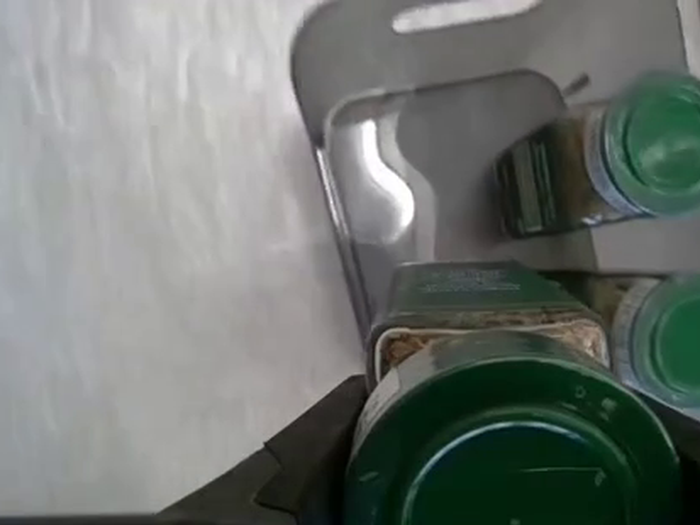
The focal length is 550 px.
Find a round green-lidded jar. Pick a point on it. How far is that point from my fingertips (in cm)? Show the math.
Where the fingertips would meet: pixel (485, 402), depth ≈ 10.9 cm
Round green-lidded jar: pixel (514, 493), depth ≈ 7.2 cm
Ahead = object depth - fingertip depth = 7.2 - 10.9 = -3.7 cm
Right of the fingertips ≈ 0.0 cm
Down from the fingertips ≈ 0.6 cm
Total distance = √(ahead² + right² + down²) = √((-3.7)² + 0.0² + 0.6²) = 3.7 cm
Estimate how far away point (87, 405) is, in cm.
24.3
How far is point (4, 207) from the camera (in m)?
0.232
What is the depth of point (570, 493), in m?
0.072
